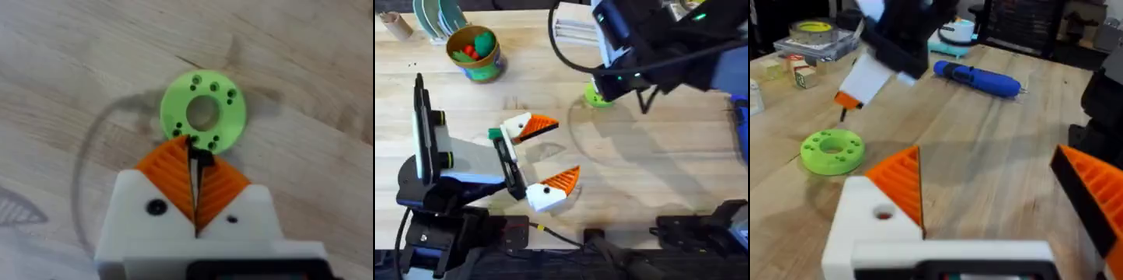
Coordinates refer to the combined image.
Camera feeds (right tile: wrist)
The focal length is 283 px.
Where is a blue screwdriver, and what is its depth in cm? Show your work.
Position in the image: (977, 79)
Edges: (934, 64), (1020, 91)
Size in pixels = √((1020 − 934)² + (91 − 64)²) = 90 px
Real size ≈ 20.8 cm
Depth = focal length × real size ÷ size in pixels = 283 × 20.8 ÷ 90 = 65.4 cm
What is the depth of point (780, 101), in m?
0.525
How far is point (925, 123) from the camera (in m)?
0.517
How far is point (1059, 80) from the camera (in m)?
0.761
